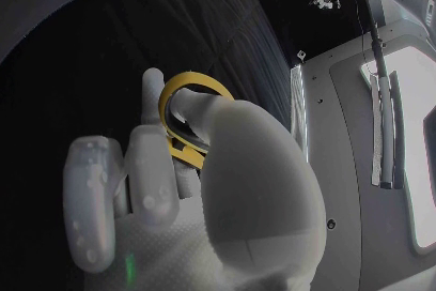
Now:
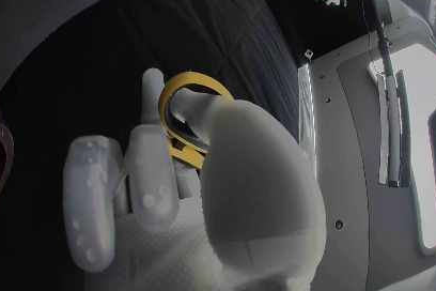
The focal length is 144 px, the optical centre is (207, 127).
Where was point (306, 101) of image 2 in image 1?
[298, 101]
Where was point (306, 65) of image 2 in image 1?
[298, 66]
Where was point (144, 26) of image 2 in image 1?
[133, 22]
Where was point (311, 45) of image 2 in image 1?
[303, 46]
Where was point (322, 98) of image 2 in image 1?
[314, 99]
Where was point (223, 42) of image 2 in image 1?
[215, 40]
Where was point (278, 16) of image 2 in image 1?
[271, 17]
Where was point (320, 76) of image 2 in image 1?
[312, 77]
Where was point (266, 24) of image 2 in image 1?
[259, 24]
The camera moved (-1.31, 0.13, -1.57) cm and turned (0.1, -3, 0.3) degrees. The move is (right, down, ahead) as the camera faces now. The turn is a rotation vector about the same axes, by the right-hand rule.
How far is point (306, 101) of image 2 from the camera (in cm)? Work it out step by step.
In image 1: (298, 101)
Lens distortion: too large to triangulate
Estimated depth ≈ 183.7 cm
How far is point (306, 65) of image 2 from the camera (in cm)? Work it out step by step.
In image 1: (298, 66)
Lens distortion: too large to triangulate
Estimated depth ≈ 221.7 cm
